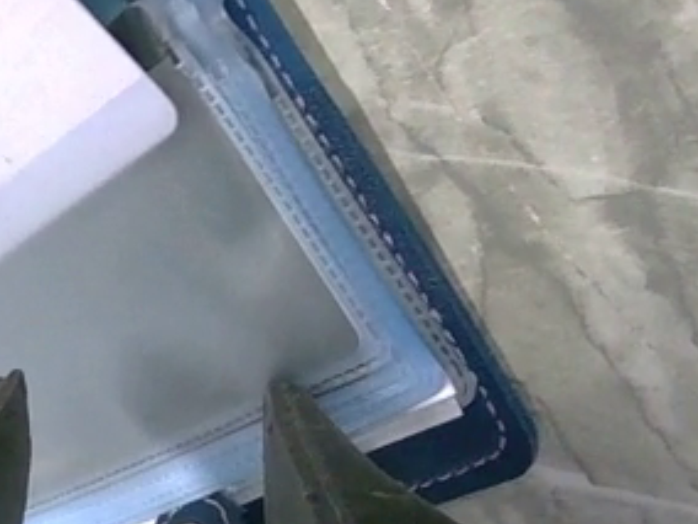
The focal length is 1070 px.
> How far back from the lens is the spot at pixel 45,102? Use a full sentence.
The spot at pixel 45,102 appears at a camera distance of 13.6cm.
> Tell me the distance from the viewpoint to the spot at pixel 291,161. Use a full sentence.
In camera coordinates, the spot at pixel 291,161 has a depth of 13.8cm.
> What's the depth of the spot at pixel 261,20 in this frame? Use a full sentence.
The range from the camera to the spot at pixel 261,20 is 13.9cm.
> depth from camera for the spot at pixel 603,207
Use a full sentence.
In camera coordinates, the spot at pixel 603,207 has a depth of 13.3cm.
> is the camera less than 30cm away from the spot at pixel 564,47
(yes/no)
yes
> The spot at pixel 28,291 — depth? Use a full sentence.
By my estimate, the spot at pixel 28,291 is 15.9cm from the camera.
> For this image, determine the depth of the spot at pixel 308,33. Use a full sentence.
The spot at pixel 308,33 lies at roughly 14.0cm from the camera.
> Tell me the distance between the spot at pixel 45,102 and the spot at pixel 308,33. Use a full sentence.
The real-world distance between the spot at pixel 45,102 and the spot at pixel 308,33 is approximately 3.6cm.
